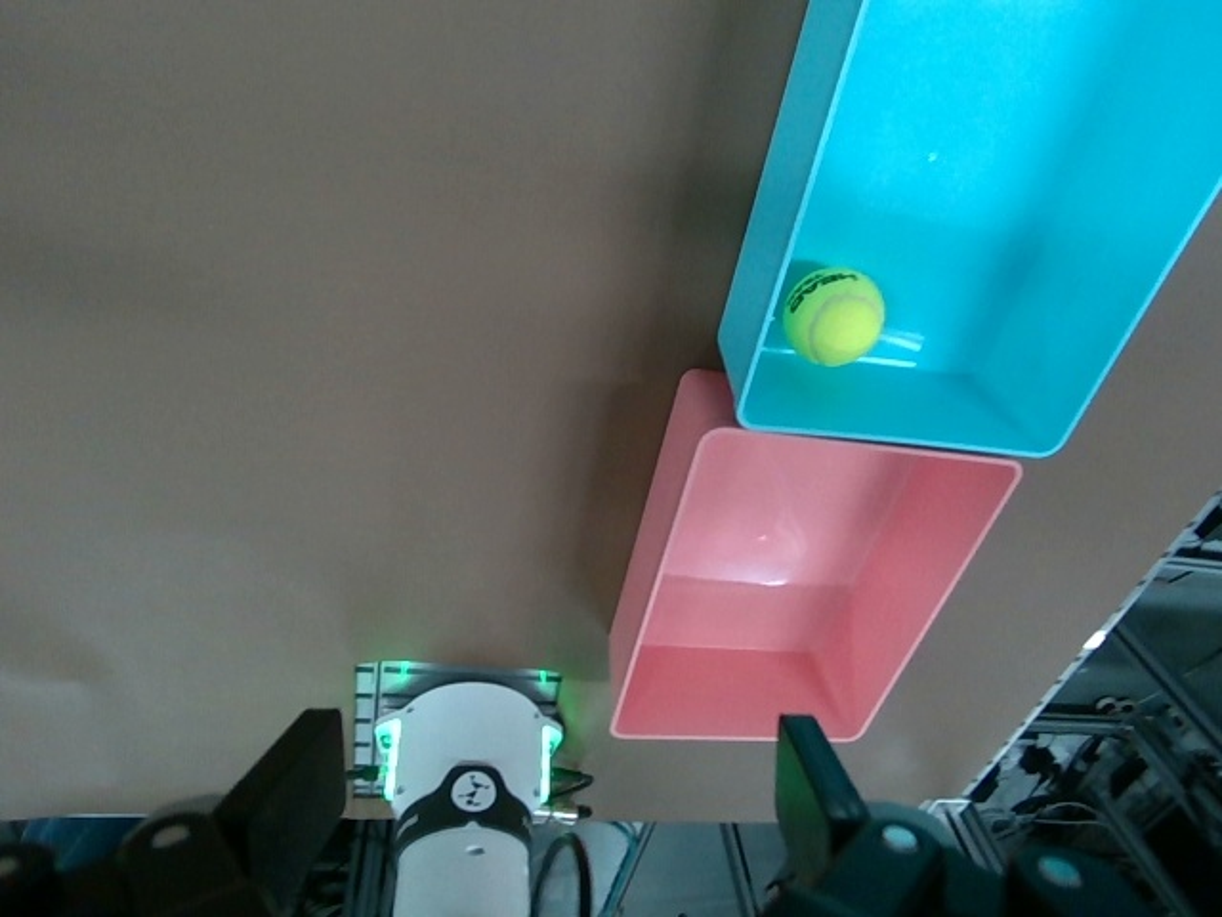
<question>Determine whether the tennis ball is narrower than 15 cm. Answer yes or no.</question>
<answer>Yes</answer>
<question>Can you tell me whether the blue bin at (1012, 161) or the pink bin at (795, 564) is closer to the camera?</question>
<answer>The blue bin</answer>
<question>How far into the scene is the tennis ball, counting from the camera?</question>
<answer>Roughly 47.7 cm</answer>
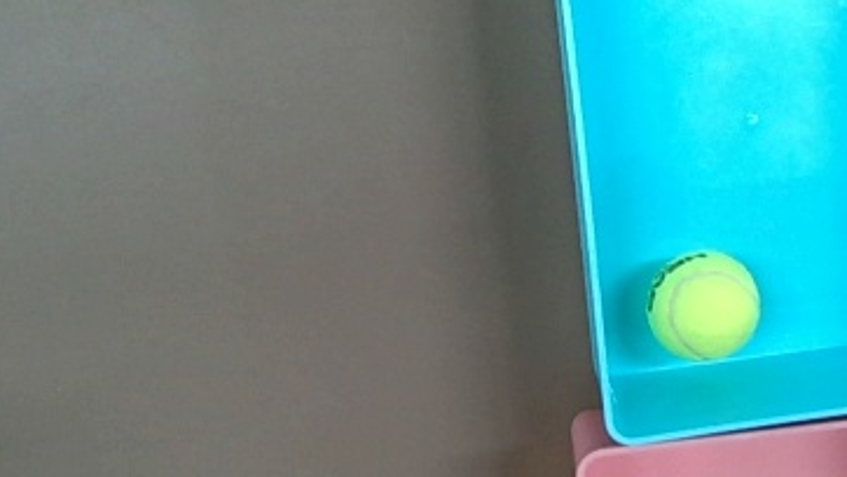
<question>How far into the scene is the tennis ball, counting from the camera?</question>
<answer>Roughly 51.5 cm</answer>
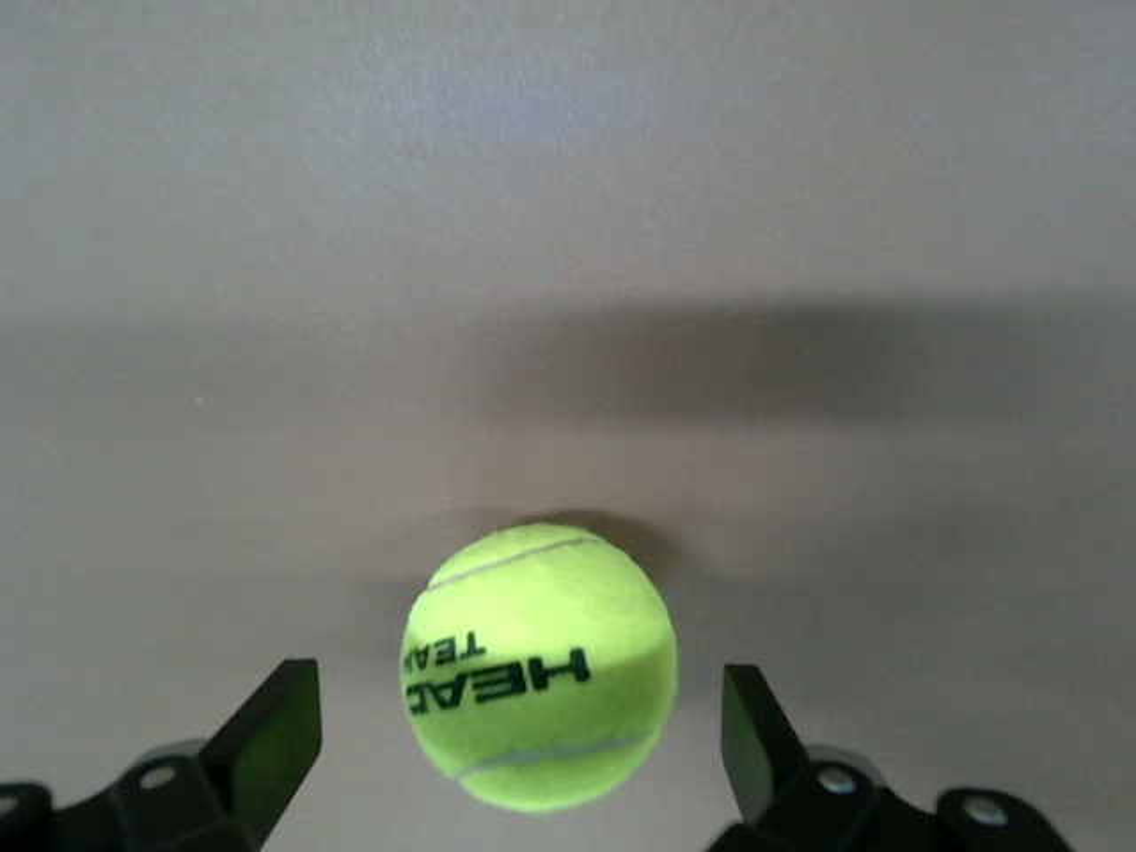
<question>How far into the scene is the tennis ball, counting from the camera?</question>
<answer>Roughly 14.3 cm</answer>
